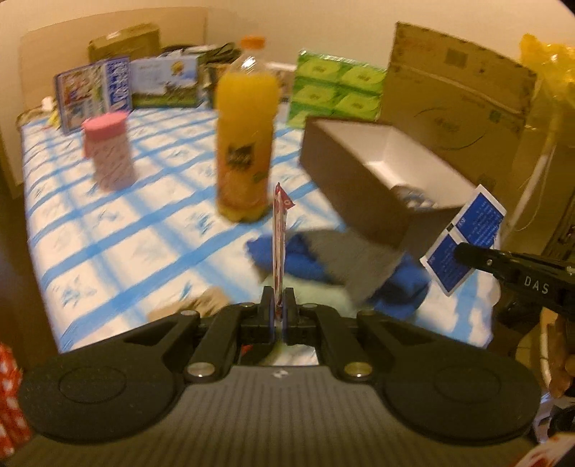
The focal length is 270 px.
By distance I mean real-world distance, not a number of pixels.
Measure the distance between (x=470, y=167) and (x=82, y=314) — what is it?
84.6 cm

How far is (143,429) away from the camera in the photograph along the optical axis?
0.036 m

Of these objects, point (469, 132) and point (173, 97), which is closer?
point (469, 132)

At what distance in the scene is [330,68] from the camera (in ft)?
2.185

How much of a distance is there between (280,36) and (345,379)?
168.5 centimetres

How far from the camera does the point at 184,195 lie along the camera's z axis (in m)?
0.454

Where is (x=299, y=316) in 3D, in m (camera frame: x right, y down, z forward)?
(0.008, 0.036, 0.104)

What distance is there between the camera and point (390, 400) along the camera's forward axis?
0.151 feet

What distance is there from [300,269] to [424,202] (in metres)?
0.344

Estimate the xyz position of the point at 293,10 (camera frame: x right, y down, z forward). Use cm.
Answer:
(7.5, -122.7, 114.5)

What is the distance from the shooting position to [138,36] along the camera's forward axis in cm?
107.1

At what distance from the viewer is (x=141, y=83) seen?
80.1cm

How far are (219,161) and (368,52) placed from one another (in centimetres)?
115.6

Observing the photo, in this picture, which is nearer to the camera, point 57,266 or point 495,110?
point 57,266

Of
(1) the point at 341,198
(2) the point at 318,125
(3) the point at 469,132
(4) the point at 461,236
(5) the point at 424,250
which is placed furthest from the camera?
(3) the point at 469,132

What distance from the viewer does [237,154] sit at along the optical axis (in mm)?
348

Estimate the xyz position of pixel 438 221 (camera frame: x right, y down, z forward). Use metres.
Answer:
(0.210, -0.007, 0.311)

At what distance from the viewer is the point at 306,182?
1.755 ft

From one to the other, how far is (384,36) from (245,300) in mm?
1311

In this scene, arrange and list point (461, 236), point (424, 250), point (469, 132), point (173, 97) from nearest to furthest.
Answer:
point (461, 236) → point (424, 250) → point (469, 132) → point (173, 97)

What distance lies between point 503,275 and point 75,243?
50.6 centimetres

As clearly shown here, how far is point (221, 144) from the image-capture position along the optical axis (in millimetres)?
349
